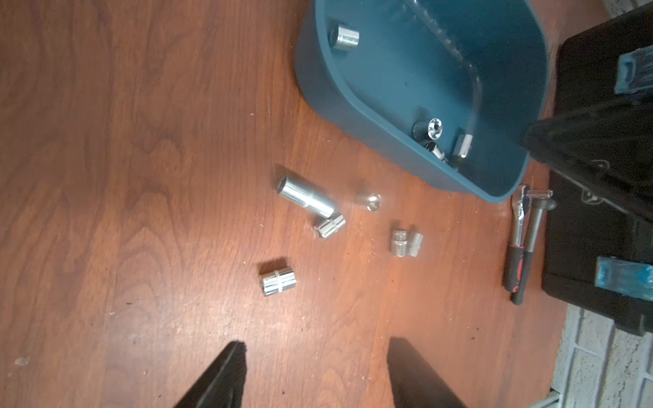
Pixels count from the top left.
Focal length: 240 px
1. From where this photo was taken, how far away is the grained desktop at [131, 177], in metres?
0.150 metres
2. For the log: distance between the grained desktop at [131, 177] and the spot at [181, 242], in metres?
0.050 metres
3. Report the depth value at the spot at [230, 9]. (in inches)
6.7 inches
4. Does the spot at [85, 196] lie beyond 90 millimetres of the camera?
Yes
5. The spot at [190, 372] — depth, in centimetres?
17.6 centimetres
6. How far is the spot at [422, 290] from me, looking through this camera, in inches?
11.4 inches
